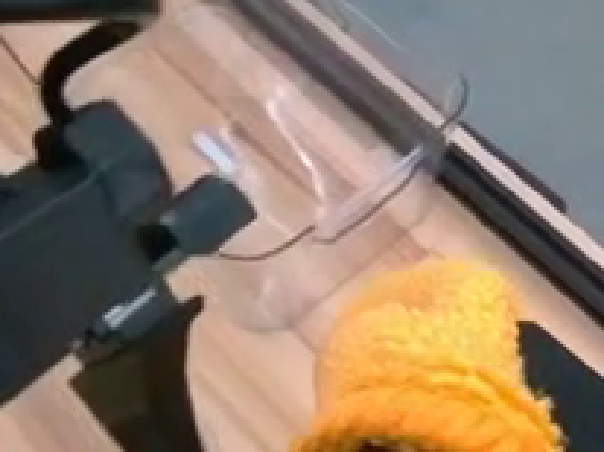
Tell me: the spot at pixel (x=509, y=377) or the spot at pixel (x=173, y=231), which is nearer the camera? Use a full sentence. From the camera's viewpoint, the closer of the spot at pixel (x=509, y=377) and the spot at pixel (x=173, y=231) is the spot at pixel (x=509, y=377).
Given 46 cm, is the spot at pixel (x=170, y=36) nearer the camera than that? no
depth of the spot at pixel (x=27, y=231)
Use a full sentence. The spot at pixel (x=27, y=231) sits 22.7 cm from the camera.
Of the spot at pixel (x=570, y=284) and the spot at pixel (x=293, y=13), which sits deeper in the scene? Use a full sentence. Comparing the spot at pixel (x=570, y=284) with the spot at pixel (x=293, y=13), the object at greater depth is the spot at pixel (x=293, y=13).
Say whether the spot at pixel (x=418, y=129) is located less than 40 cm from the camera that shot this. no
